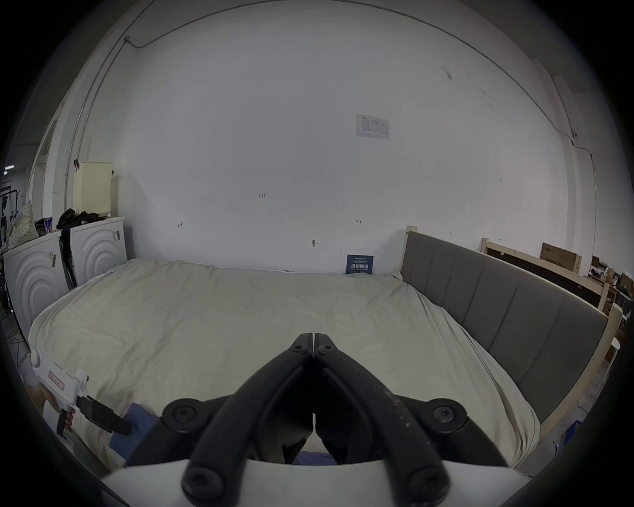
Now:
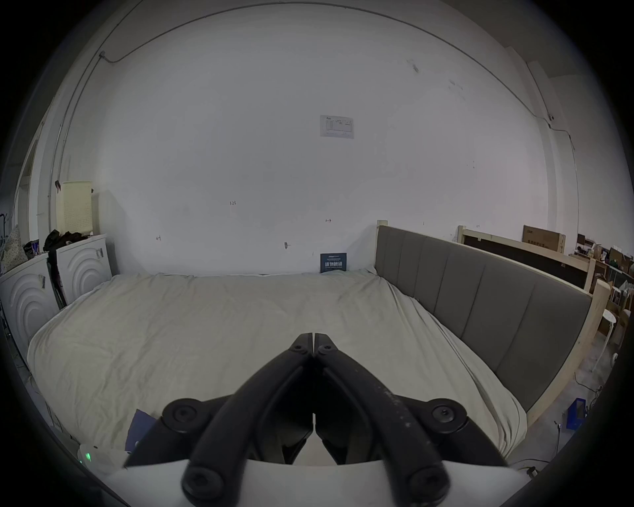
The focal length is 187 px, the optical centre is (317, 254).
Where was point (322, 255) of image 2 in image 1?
[349, 257]
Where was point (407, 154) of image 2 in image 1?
[439, 161]
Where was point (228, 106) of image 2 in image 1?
[261, 96]
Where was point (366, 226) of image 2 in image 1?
[394, 231]
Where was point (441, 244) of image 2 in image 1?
[476, 256]
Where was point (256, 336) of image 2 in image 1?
[286, 337]
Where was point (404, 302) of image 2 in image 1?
[433, 311]
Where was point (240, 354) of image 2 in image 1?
[269, 354]
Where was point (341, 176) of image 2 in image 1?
[374, 178]
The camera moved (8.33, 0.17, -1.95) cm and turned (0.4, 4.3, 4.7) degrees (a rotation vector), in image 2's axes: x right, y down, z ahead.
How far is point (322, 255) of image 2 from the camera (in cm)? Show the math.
In image 1: (349, 257)
Lens distortion: small
Corrected for the turn = (349, 257) rotated by (-0.4, -4.3, -4.7) degrees = (335, 256)
Parallax in x = 335 - 322 = 13 px
Pixels from centre = 335 - 317 = 18 px
Depth = (focal length · move right - pixels from centre · move ahead) / parallax = (187 · 8.33 - 18 · (-1.95)) / 13 = (1557.71 - (-35.1)) / 13 = 1592.81 / 13 = 122.5 cm
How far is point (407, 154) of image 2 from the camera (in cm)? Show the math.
In image 1: (439, 161)
Lens distortion: too large to triangulate
Depth ≈ 112.6 cm
